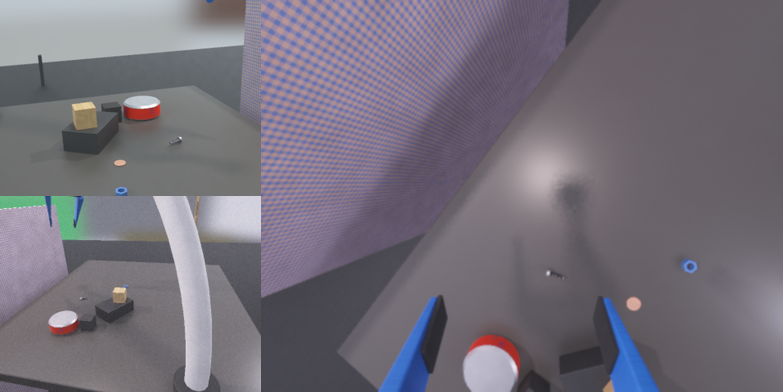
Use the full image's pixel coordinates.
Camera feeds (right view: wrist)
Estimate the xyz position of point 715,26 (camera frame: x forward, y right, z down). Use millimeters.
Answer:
(348, 264, -231)

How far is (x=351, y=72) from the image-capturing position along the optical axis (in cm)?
31.0

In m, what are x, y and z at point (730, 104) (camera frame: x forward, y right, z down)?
(0.351, 0.287, -0.126)

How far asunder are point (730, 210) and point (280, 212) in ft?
2.085

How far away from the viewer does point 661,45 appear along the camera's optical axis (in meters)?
0.358

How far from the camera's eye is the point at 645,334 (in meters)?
0.382

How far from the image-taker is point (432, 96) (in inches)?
18.63

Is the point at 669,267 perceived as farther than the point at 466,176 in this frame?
No

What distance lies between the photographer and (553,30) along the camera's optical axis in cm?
72.9

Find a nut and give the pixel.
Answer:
[692, 267]

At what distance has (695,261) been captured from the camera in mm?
368

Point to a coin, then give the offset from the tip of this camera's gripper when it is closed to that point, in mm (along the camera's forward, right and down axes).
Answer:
(633, 303), offset (252, 167, 105)

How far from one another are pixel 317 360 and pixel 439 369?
1334 mm

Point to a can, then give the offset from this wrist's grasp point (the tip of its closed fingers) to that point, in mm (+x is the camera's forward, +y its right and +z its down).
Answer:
[491,365], offset (250, -44, 194)

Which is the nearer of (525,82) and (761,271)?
(761,271)

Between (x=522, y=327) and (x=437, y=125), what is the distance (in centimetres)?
43.2

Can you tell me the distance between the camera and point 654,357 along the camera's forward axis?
0.382 metres

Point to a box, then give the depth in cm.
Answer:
[583, 371], 35.5 cm

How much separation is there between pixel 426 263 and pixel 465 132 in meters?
0.403

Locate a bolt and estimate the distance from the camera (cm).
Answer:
(553, 273), 38.7 cm

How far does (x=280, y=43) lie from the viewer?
0.766 ft

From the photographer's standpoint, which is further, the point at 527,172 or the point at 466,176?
the point at 466,176
